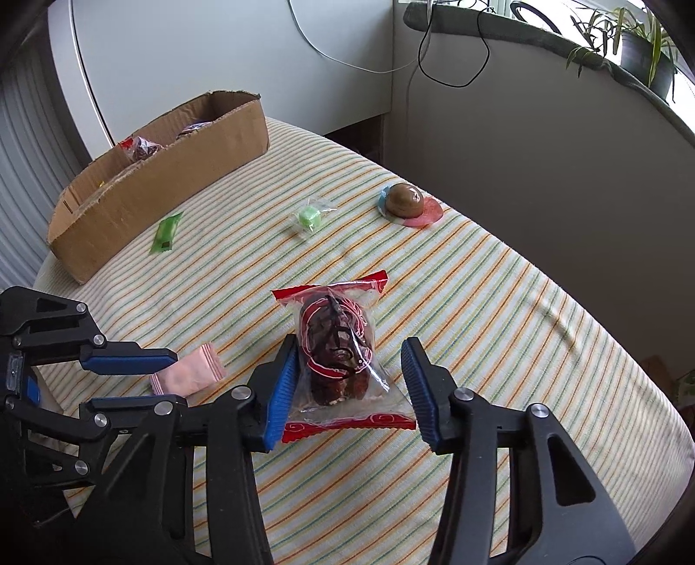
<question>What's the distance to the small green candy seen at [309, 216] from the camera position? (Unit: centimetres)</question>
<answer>17.8</answer>
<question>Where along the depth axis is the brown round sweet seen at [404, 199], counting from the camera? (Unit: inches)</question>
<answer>7.2</answer>
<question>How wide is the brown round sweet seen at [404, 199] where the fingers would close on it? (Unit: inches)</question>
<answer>1.1</answer>
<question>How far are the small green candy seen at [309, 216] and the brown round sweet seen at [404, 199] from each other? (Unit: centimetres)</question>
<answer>6.7</answer>
